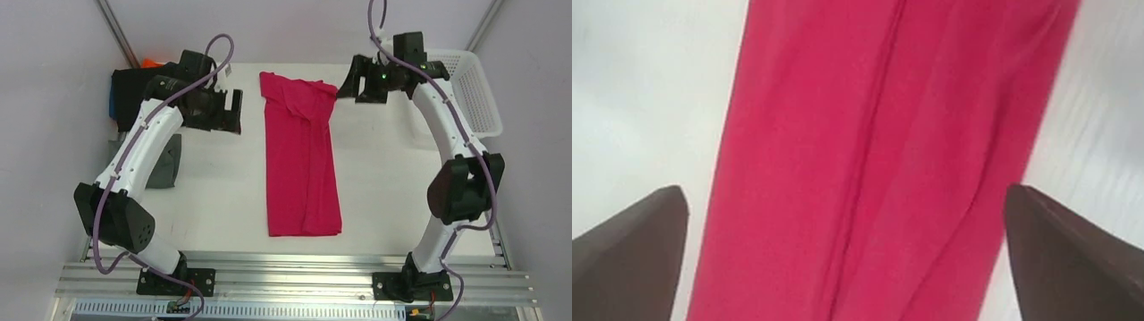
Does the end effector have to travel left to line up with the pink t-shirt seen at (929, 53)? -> No.
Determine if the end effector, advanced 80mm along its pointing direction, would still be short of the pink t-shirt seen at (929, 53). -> Yes.
